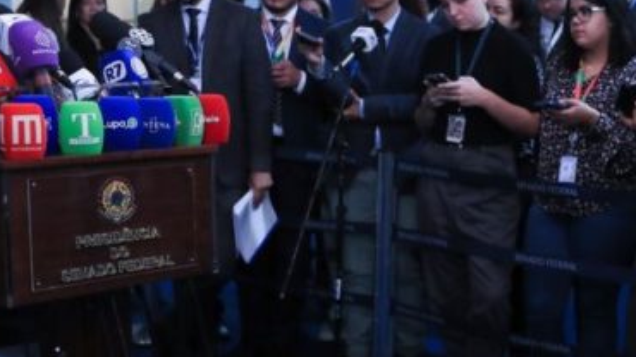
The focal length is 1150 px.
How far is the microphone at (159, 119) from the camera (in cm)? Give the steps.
Edge pixels: (157, 96), (157, 149)
Real span parallel to the image plane ≈ 9.1 cm
Apparent span = 149 − 96 = 53 px
Distance from the camera = focal length × real span ÷ apparent span = 1150 × 9.1 ÷ 53 = 197.5 cm
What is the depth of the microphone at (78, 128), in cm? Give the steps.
Edge pixels: (81, 100), (81, 156)
Real span parallel to the image plane ≈ 9.1 cm
Apparent span = 156 − 100 = 56 px
Distance from the camera = focal length × real span ÷ apparent span = 1150 × 9.1 ÷ 56 = 186.9 cm
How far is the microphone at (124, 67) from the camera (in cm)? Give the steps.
Edge pixels: (99, 70), (147, 70)
Real span parallel to the image plane ≈ 9.3 cm
Apparent span = 147 − 99 = 48 px
Distance from the camera = focal length × real span ÷ apparent span = 1150 × 9.3 ÷ 48 = 222.8 cm
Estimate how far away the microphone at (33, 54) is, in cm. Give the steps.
Edge pixels: (33, 19), (33, 87)
Real span parallel to the image plane ≈ 12.3 cm
Apparent span = 87 − 19 = 68 px
Distance from the camera = focal length × real span ÷ apparent span = 1150 × 12.3 ÷ 68 = 208.0 cm
